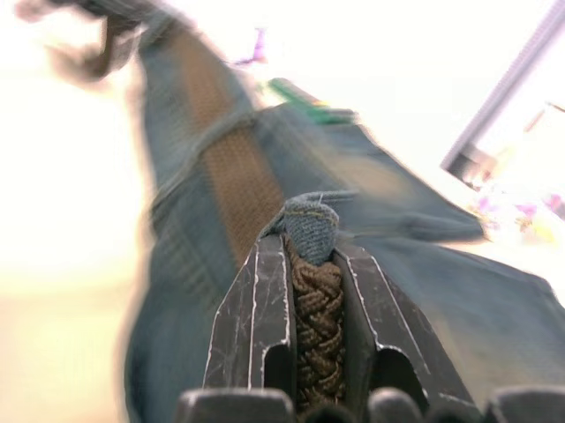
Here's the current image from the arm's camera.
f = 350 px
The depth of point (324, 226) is 83 millimetres.
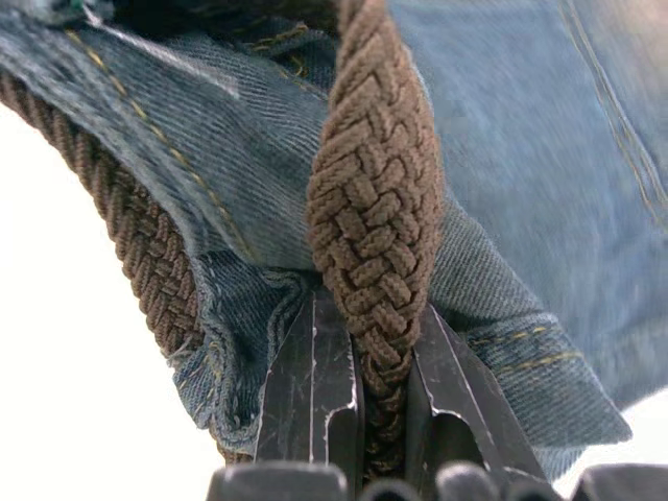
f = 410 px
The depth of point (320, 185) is 63 millimetres.
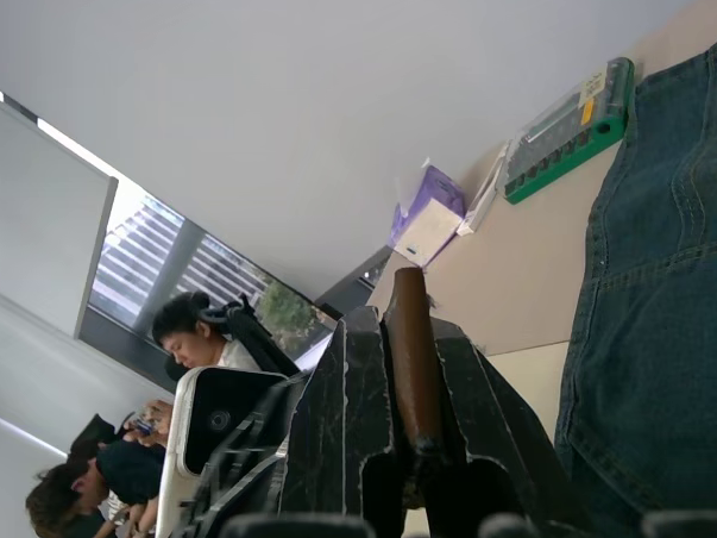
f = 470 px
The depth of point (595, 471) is 232 millimetres.
